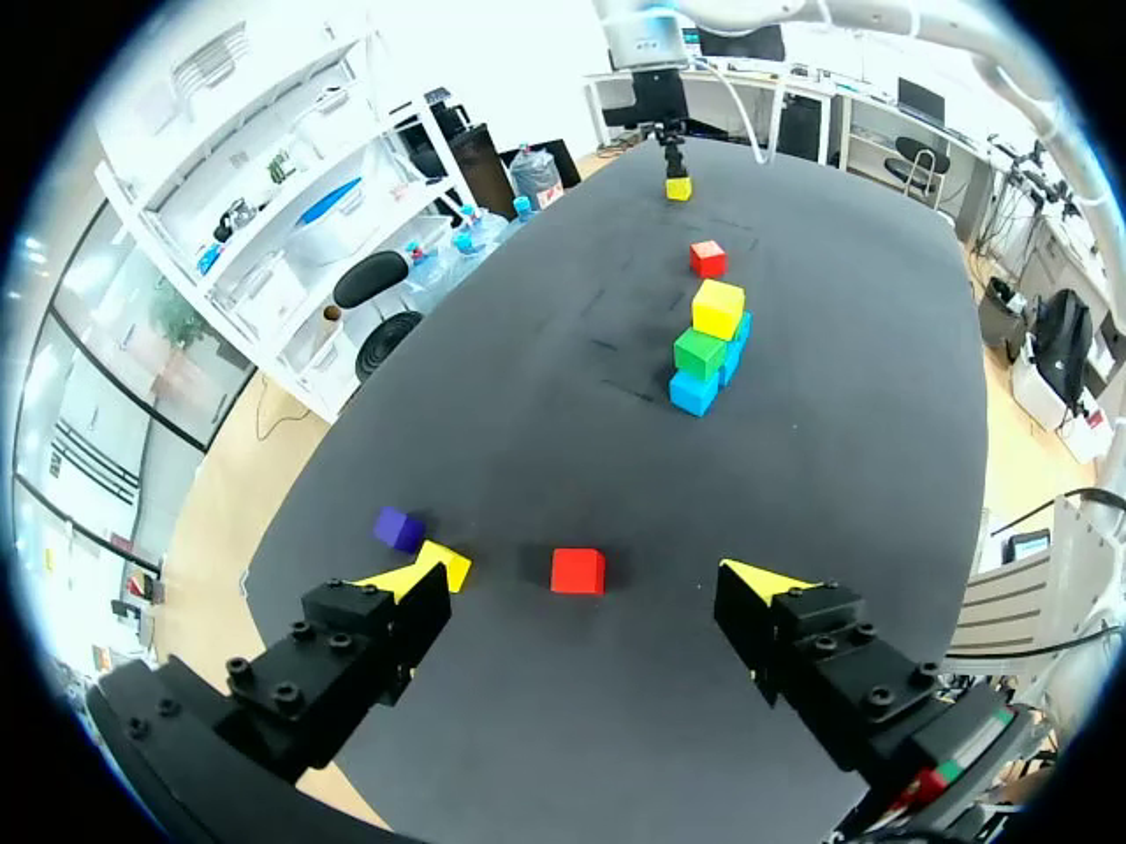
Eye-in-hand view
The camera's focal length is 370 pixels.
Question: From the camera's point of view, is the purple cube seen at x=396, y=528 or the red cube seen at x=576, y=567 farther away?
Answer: My answer is the purple cube.

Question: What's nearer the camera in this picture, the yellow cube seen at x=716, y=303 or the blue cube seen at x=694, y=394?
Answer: The yellow cube is closer.

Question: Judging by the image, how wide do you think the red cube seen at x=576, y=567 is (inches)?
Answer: I'd put it at 1.3 inches.

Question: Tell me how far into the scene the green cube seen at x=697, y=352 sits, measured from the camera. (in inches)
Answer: It's about 10.1 inches away.

